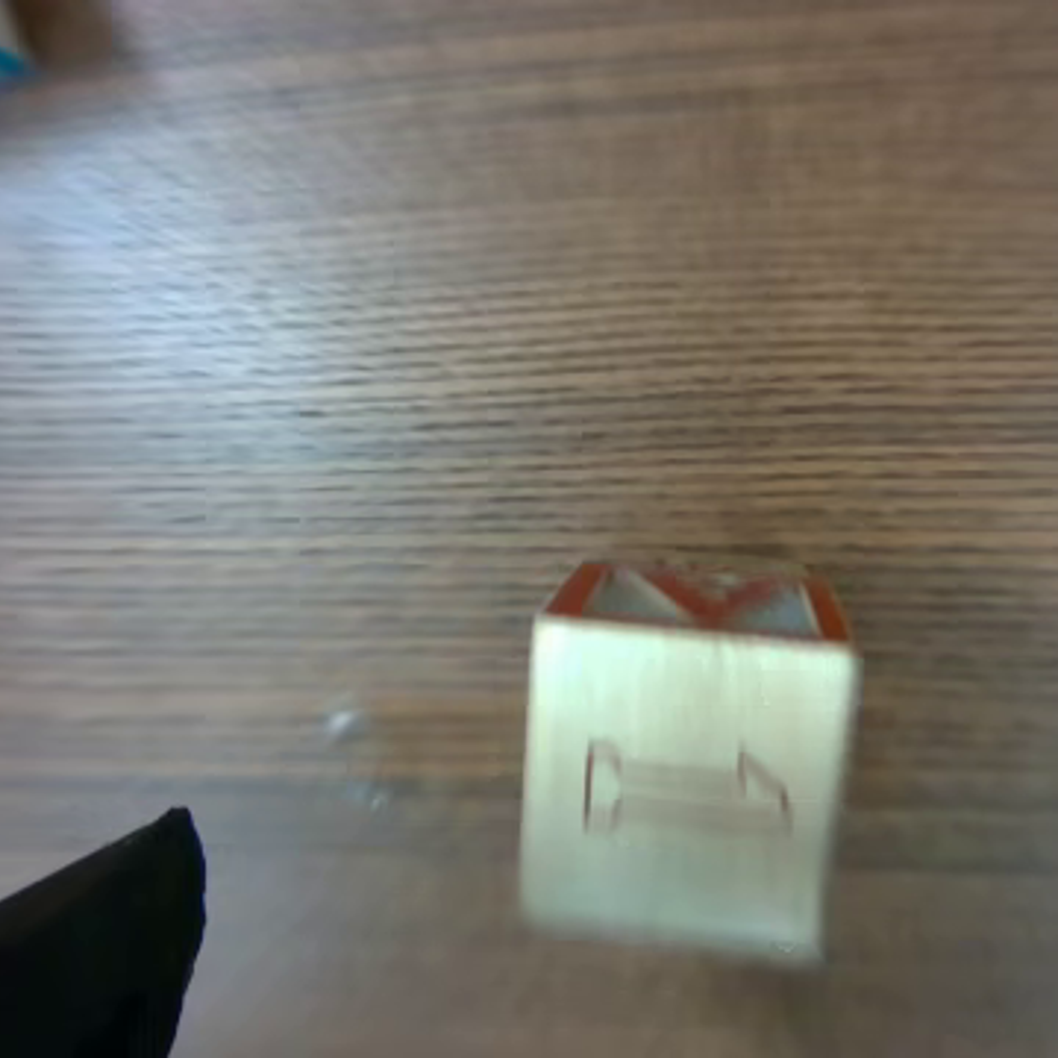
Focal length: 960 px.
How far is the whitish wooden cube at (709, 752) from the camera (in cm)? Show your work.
Actual size ≈ 2.8 cm
Edge pixels: (530, 727), (841, 771)
Size in the image = sqrt((841 - 530)^2 + (771 - 727)^2) = 314 px
Distance = focal length * actual size / size in the image = 960 * 2.8 / 314 = 8.6 cm
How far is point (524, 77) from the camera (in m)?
0.136
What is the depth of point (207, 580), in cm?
15.3
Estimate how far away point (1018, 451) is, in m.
0.139
